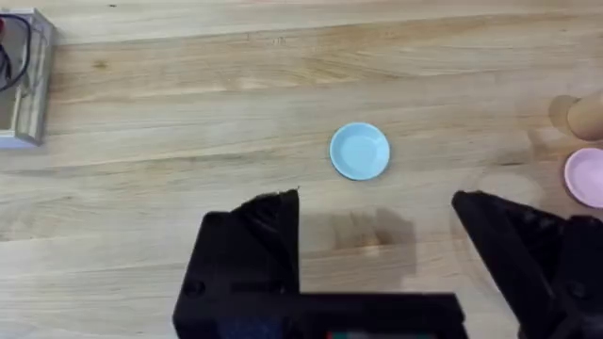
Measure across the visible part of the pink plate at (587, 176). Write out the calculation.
Actual size ≈ 7.5 cm
Edge pixels: (582, 148), (582, 203)
Apparent size = 203 - 148 = 55 px
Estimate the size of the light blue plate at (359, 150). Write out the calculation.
Actual size ≈ 8.1 cm
Edge pixels: (329, 151), (390, 151)
Apparent size = 390 - 329 = 61 px
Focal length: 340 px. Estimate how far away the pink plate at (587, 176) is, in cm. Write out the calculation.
Depth = focal length × actual size / apparent size = 340 × 7.5 / 55 = 46.4 cm
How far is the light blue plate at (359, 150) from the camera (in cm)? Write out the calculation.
Depth = focal length × actual size / apparent size = 340 × 8.1 / 61 = 45.1 cm
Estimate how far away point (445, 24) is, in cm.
51.1
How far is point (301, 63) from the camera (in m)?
0.497
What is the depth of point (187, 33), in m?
0.508
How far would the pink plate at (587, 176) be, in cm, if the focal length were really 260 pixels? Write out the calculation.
Depth = focal length × actual size / apparent size = 260 × 7.5 / 55 = 35.5 cm
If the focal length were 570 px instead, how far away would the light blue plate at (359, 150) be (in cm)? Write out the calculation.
Depth = focal length × actual size / apparent size = 570 × 8.1 / 61 = 75.7 cm
